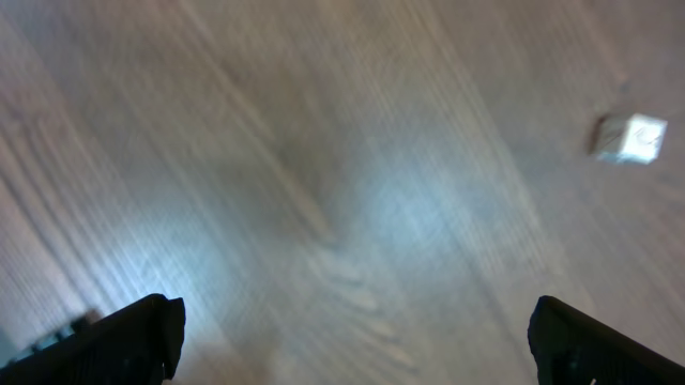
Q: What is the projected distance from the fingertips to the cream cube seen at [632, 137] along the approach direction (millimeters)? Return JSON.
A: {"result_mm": 191}
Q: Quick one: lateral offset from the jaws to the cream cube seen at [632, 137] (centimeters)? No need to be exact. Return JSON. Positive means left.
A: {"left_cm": -23}
